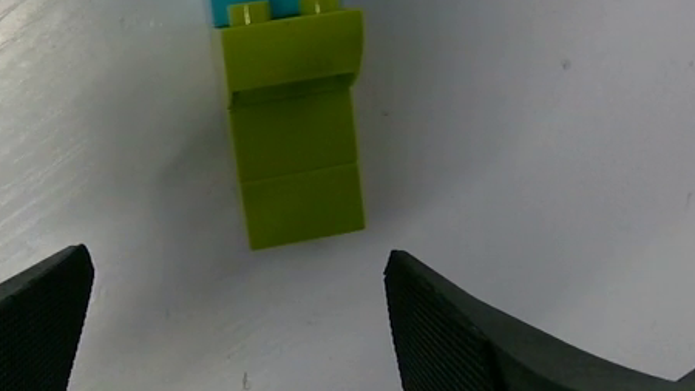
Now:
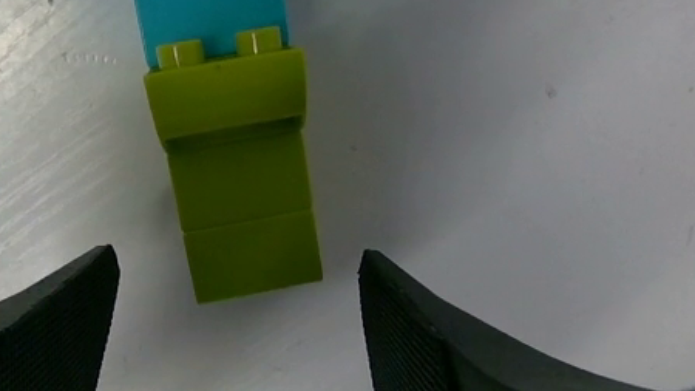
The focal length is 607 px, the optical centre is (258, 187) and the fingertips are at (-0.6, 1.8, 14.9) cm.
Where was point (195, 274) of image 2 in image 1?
[250, 222]
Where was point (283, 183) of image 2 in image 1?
[335, 135]
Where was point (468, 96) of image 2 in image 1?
[489, 65]
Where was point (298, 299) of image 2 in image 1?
[341, 248]
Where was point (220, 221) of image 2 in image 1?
[273, 172]
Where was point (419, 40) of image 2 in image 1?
[447, 12]
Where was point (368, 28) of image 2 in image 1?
out of view
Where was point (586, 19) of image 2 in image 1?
out of view
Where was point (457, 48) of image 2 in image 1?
[480, 21]
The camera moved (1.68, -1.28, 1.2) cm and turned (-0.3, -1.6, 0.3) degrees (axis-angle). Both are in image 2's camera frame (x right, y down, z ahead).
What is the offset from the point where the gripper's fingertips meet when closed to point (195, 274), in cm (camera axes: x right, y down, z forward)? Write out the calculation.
Match in image 1: (250, 222)
Lens distortion: small
Without the rotation = (250, 222) rotated by (0.3, 1.6, -0.3) degrees = (267, 219)
Disparity in x = 267 − 195 = 72 px
Pixels from centre = 267 − 258 = 9 px
Depth = (focal length × move right − pixels from centre × move ahead) ÷ disparity = (607 × 1.68 − 9 × 1.2) ÷ 72 = (1019.76 − 10.8) ÷ 72 = 1008.96 ÷ 72 = 14.0 cm
Right of the camera = (x − centre x) × depth ÷ focal length = (195 − 258) × 14.0 ÷ 607 = -1.5 cm
Down from the camera = (y − centre y) × depth ÷ focal length = (274 − 187) × 14.0 ÷ 607 = 2.0 cm
From the fingertips = (right, down, depth) − fingertips = (-1.5, 2.0, 14.0) − (-0.6, 1.8, 14.9) = (-0.9, 0.2, -0.9) cm
Would the fingertips close on that exact spot? yes
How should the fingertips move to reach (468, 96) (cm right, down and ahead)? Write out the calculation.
Match in image 1: (489, 65)
Lens distortion: small
Without the rotation = (489, 65) rotated by (0.3, 1.6, -0.3) degrees = (508, 59)
Disparity in x = 508 − 468 = 40 px
Pixels from centre = 508 − 258 = 250 px
Depth = (focal length × move right − pixels from centre × move ahead) ÷ disparity = (607 × 1.68 − 250 × 1.2) ÷ 40 = (1019.76 − 300) ÷ 40 = 719.76 ÷ 40 = 18.0 cm
Right of the camera = (x − centre x) × depth ÷ focal length = (468 − 258) × 18.0 ÷ 607 = 6.2 cm
Down from the camera = (y − centre y) × depth ÷ focal length = (96 − 187) × 18.0 ÷ 607 = -2.7 cm
From the fingertips = (right, down, depth) − fingertips = (6.2, -2.7, 18.0) − (-0.6, 1.8, 14.9) = (6.8, -4.5, 3.1) cm
Would the fingertips close on that exact spot? no
